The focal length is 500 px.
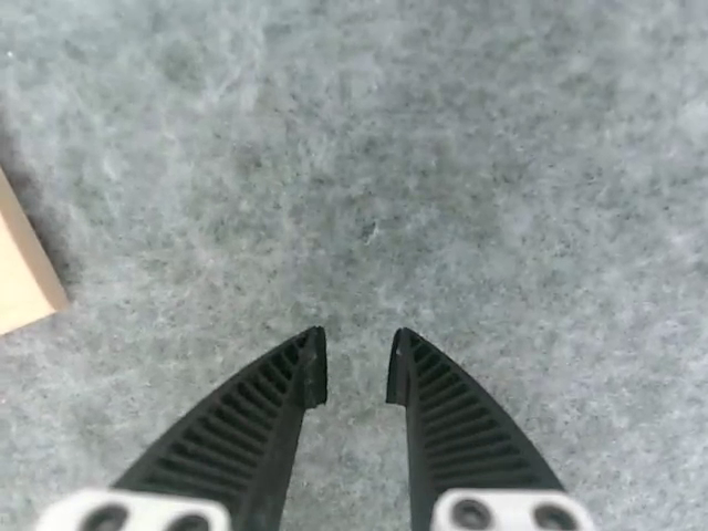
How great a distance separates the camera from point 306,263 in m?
0.134

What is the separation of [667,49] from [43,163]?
16.3 cm

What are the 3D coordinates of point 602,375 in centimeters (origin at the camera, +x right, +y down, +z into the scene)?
(6.8, 3.1, 14.3)

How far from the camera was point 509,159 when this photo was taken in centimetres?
13.1

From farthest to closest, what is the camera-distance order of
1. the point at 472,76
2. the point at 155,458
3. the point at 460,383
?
the point at 472,76 → the point at 460,383 → the point at 155,458

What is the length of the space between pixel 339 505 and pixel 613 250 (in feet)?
0.347

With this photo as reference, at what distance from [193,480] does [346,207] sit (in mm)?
75

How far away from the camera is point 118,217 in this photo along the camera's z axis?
0.130 m

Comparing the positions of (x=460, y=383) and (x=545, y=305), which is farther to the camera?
(x=545, y=305)

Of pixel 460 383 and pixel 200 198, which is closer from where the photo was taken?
pixel 460 383

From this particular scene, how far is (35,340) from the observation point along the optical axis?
13.5 cm

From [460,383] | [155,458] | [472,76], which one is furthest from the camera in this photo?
[472,76]

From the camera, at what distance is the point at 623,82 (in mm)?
130

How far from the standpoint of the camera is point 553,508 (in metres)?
0.075

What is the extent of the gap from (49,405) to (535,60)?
16.0 centimetres

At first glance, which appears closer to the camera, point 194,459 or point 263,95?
point 194,459

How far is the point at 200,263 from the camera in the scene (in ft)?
0.437

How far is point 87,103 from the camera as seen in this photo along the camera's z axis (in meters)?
0.125

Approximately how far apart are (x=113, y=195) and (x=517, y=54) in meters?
0.109

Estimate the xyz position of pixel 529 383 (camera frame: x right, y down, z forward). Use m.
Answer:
(0.047, 0.034, 0.143)

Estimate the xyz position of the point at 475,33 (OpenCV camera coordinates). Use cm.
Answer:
(2.8, -5.8, 12.6)

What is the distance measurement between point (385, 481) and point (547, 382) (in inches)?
2.15

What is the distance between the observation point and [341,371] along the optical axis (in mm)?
140
